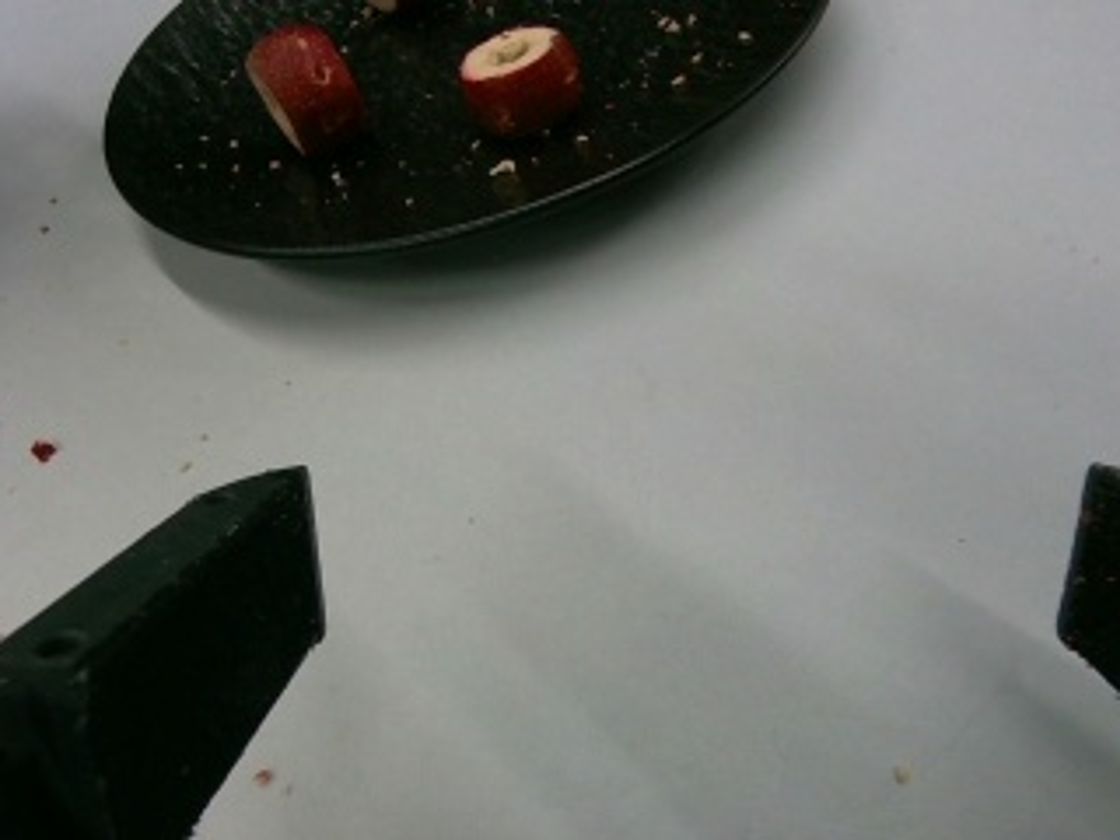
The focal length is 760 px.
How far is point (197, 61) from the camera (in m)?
0.235
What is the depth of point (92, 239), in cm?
22.3
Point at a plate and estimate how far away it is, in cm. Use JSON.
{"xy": [425, 183], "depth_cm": 18.0}
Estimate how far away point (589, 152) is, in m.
0.169
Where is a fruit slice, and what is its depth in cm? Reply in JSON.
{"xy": [519, 71], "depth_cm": 17.4}
